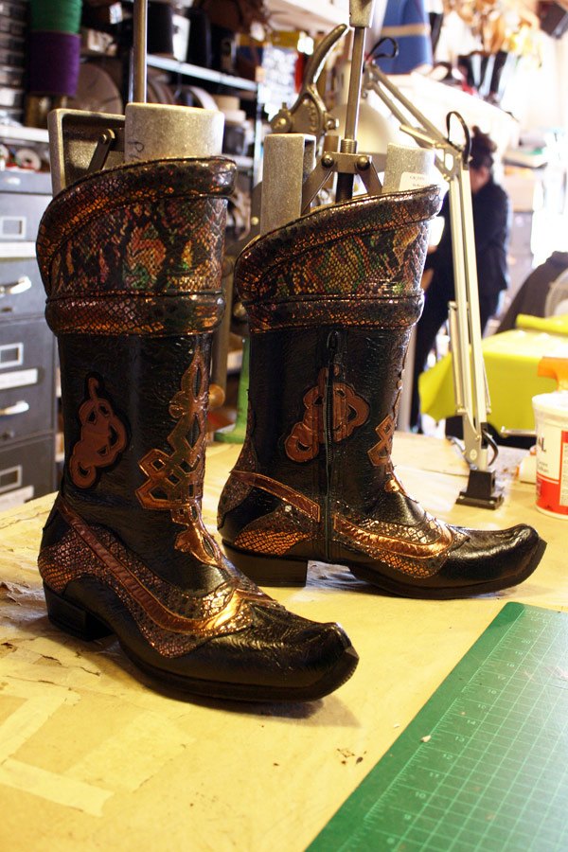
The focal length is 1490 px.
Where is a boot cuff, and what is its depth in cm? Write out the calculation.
Position in the image: (342, 264)
Edge pixels: (241, 298), (427, 236)
Span in pixels = √((427 - 241)² + (298 - 236)²) = 196 px
Real span ≈ 16.9 cm
Distance from the camera = focal length · real span / span in pixels = 1490 · 16.9 / 196 = 128.5 cm
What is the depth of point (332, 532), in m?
1.337
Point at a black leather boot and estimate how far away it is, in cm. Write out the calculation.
Position in the image: (155, 443)
Edge pixels: (106, 174), (201, 693)
Span in pixels = √((201 - 106)² + (693 - 174)²) = 528 px
Real span ≈ 40.3 cm
Distance from the camera = focal length · real span / span in pixels = 1490 · 40.3 / 528 = 113.7 cm
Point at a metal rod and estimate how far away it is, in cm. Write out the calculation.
Position in the image: (352, 114)
Edge pixels: (341, 201), (362, 26)
Span in pixels = √((362 - 341)² + (201 - 26)²) = 176 px
Real span ≈ 15.9 cm
Distance from the camera = focal length · real span / span in pixels = 1490 · 15.9 / 176 = 134.6 cm
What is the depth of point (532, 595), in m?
1.385
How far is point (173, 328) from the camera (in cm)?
112.2
